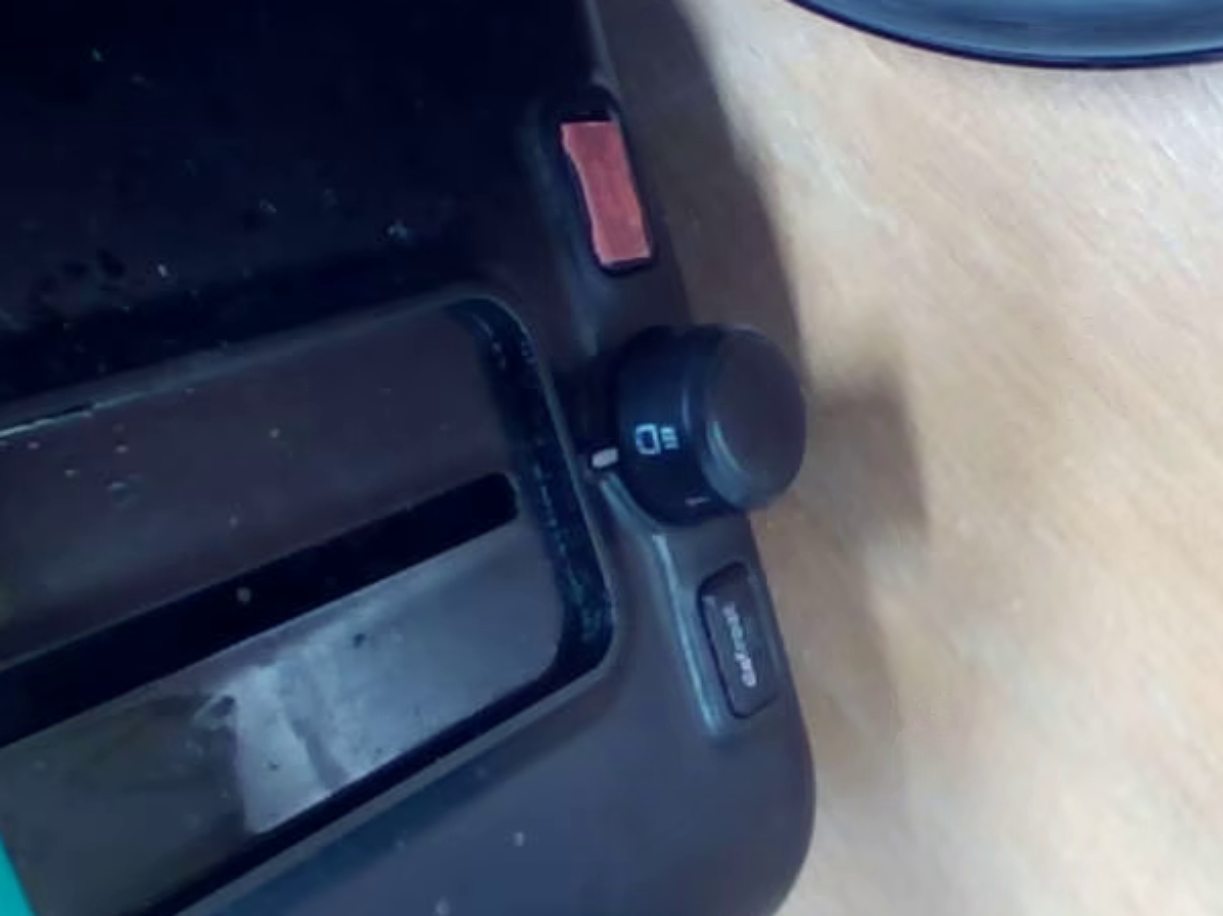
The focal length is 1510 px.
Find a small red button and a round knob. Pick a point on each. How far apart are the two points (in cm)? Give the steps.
Small red button: pixel (592, 140), depth ≈ 28.1 cm
Round knob: pixel (710, 401), depth ≈ 27.2 cm
Gap across the image ≈ 5.4 cm
Depth gap = 28.1 − 27.2 = 0.9 cm
Straight-line distance = √(gap across the image² + depth gap²) = √(5.4² + 0.9²) = 5.5 cm
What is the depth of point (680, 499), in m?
0.281
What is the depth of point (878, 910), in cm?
38.8
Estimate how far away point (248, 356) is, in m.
0.222
